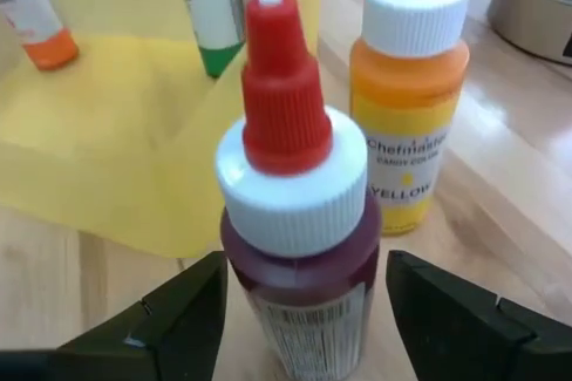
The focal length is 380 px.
> With x growing to the right, is centre_x minus the orange-capped bottle @ [50, 48]'s x greater than zero?
Yes
> Turning the image 90 degrees clockwise, in which half would the orange-capped bottle @ [50, 48] land, bottom or top?
Top
> If your eyes travel down the frame, which of the orange-capped bottle @ [50, 48] or the red-capped bottle @ [300, 219] is the final one they meet?
The red-capped bottle
